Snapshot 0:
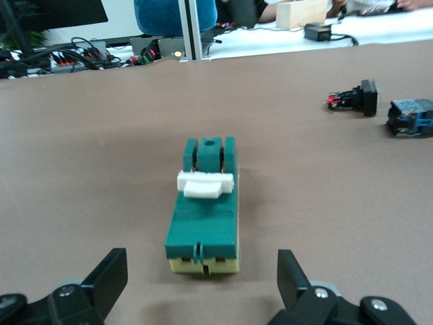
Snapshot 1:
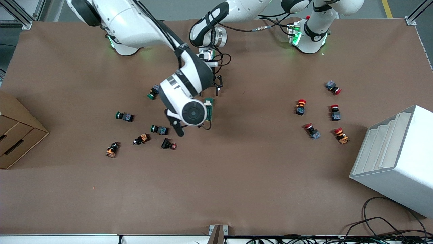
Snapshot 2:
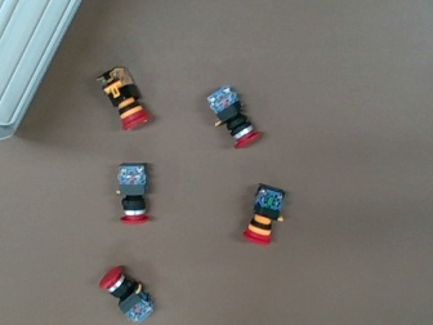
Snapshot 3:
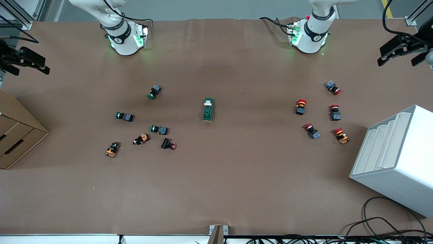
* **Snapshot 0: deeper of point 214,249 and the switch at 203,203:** The switch at 203,203
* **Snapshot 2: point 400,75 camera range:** 0.652 m
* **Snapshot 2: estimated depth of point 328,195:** 0.678 m
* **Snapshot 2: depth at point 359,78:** 0.652 m
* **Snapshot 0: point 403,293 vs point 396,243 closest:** Point 403,293
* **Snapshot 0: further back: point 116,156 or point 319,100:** Point 319,100
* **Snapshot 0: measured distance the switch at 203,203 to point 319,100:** 0.294 m
